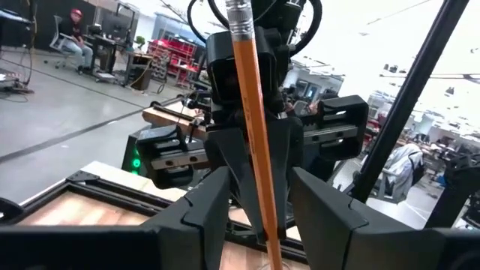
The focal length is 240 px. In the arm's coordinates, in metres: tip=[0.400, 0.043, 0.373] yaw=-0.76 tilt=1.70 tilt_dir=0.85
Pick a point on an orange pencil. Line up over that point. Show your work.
Orange pencil: at (260, 165)
Spot straight below the gripper: (264, 179)
Offset right in the image ≈ -0.004 m
Offset up in the image ≈ -0.007 m (as if seen from straight overhead; perspective puts the point's pixel above the landing spot)
Image right, in the arm's axes = (cos(yaw), sin(yaw)) = (cos(-0.76), sin(-0.76)) = (0.725, -0.689)
Image up, in the arm's axes = (-sin(yaw), cos(yaw)) = (0.689, 0.725)
Move = offset right × image right + offset up × image up = -0.004 × (0.725, -0.689) + (-0.007) × (0.689, 0.725) = (-0.008, -0.002) m
New position = tip + move = (0.400, 0.043) + (-0.008, -0.002) = (0.392, 0.041) m
Length of the move = √((-0.008)² + (-0.002)²) = 0.008 m
Already lined up (within 0.02 m)? 0.008 < 0.02, so yes
